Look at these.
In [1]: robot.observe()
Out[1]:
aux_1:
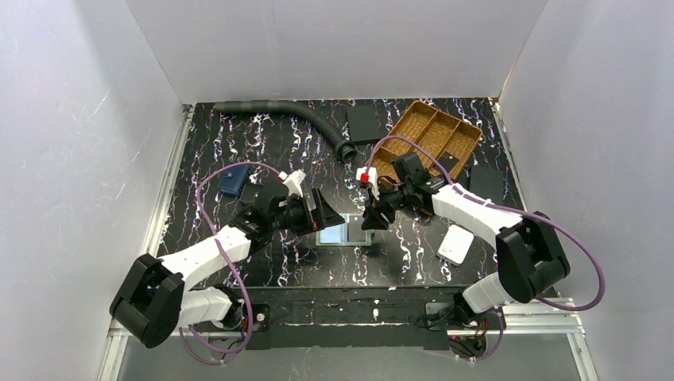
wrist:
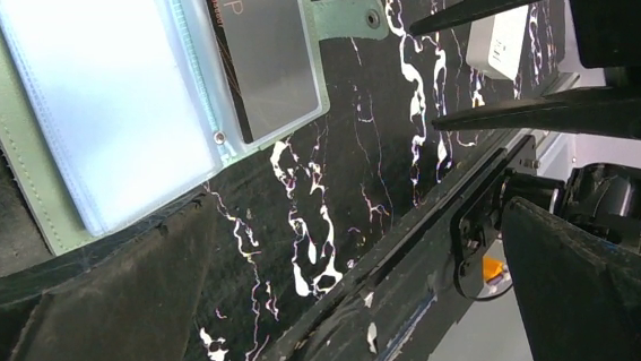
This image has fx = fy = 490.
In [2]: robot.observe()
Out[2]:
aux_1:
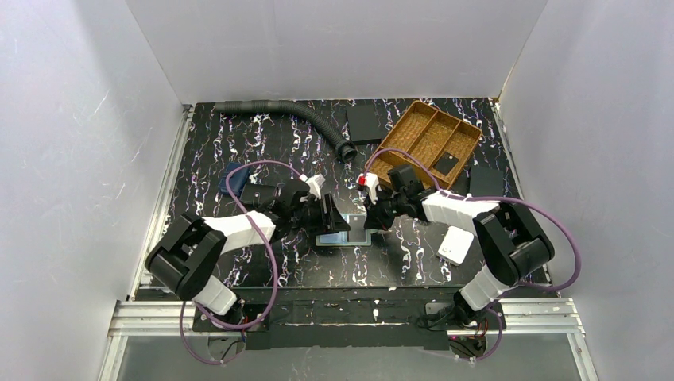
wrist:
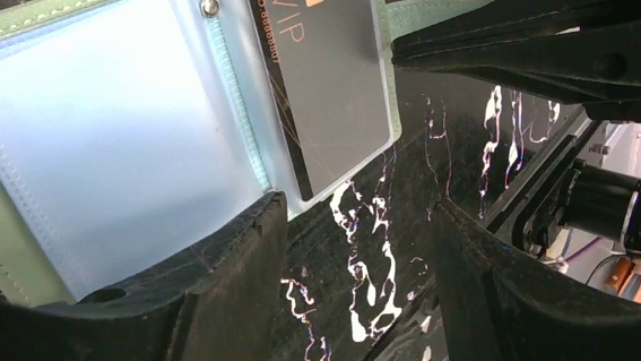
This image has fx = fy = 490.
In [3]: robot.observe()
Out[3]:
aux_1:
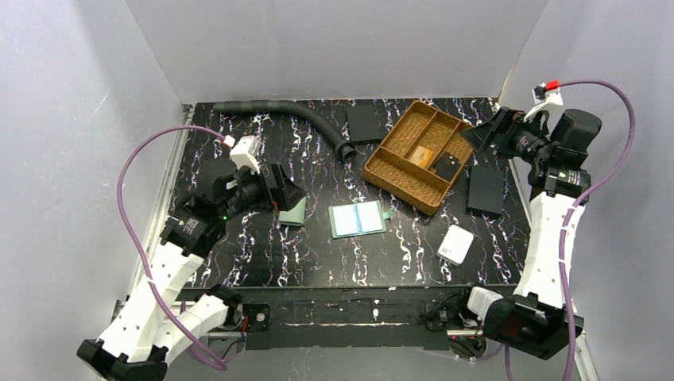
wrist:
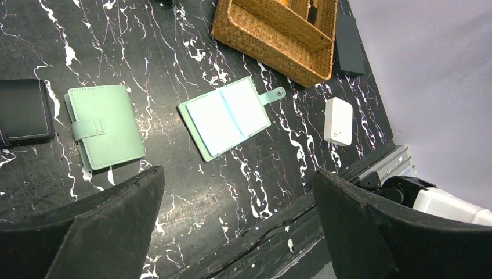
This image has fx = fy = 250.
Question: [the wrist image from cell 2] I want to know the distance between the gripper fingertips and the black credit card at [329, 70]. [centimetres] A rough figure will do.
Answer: 6 centimetres

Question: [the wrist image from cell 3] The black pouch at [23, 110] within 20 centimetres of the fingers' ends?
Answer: nope

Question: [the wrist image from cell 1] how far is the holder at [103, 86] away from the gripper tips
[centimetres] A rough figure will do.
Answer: 11 centimetres

